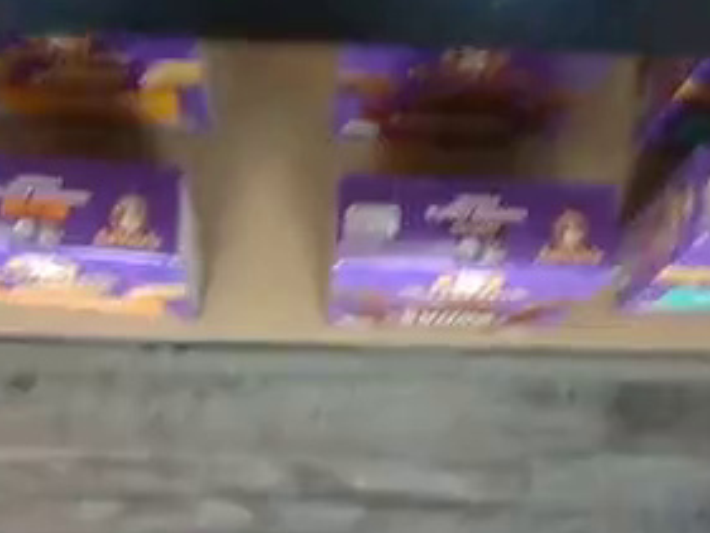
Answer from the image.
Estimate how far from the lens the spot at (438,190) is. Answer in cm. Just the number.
75.0
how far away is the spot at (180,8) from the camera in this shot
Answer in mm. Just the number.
338
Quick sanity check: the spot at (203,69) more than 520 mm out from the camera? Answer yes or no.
Yes
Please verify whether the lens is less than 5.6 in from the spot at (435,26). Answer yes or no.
No
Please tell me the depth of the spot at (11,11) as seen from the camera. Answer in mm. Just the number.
341
